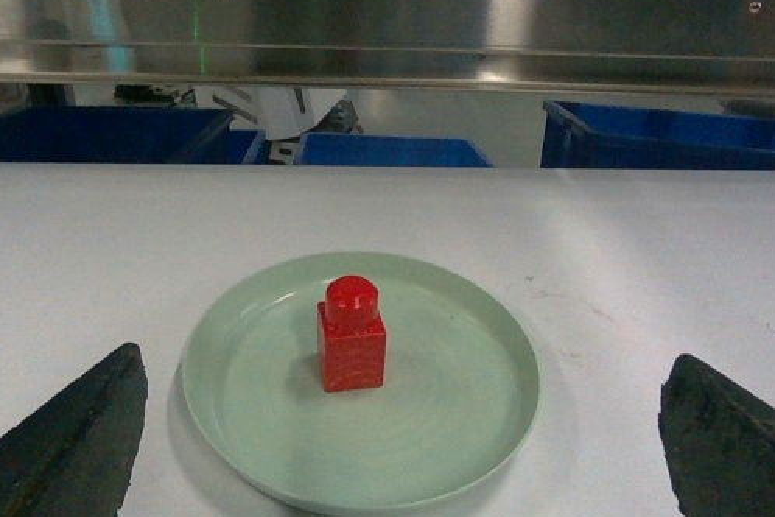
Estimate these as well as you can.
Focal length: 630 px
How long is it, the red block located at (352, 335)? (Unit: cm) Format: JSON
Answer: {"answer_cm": 6.0}
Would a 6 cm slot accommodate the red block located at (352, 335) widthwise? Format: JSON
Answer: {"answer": true}
